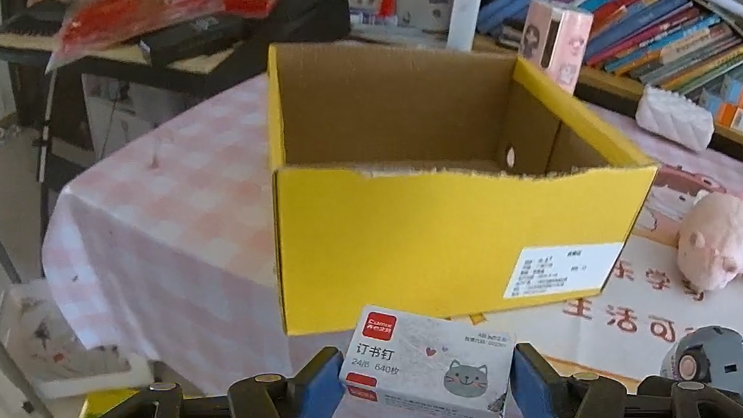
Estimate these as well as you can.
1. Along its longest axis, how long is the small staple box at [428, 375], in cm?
4.9 centimetres
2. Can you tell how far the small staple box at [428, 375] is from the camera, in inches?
5.4 inches
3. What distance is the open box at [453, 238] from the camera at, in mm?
274 millimetres
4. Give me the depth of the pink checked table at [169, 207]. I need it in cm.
35.8 centimetres
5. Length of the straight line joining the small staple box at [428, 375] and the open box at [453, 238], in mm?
144 millimetres
